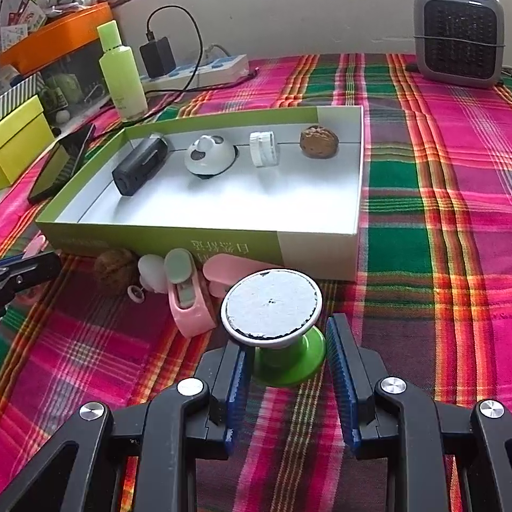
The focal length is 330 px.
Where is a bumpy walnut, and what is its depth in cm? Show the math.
Location: (320, 142)
Edge pixels: (299, 141), (338, 141)
Span in the image = 338 − 299 = 39 px
Physical span ≈ 2.9 cm
Depth = focal length × physical span ÷ span in the image = 330 × 2.9 ÷ 39 = 24.5 cm
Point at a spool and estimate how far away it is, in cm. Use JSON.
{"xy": [273, 308], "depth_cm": 10.6}
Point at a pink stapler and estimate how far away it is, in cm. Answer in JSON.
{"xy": [192, 311], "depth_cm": 15.2}
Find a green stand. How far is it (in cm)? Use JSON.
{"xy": [293, 364], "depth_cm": 11.0}
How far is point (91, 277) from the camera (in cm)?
20.6
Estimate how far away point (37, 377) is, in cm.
15.2
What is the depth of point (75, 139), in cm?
38.8
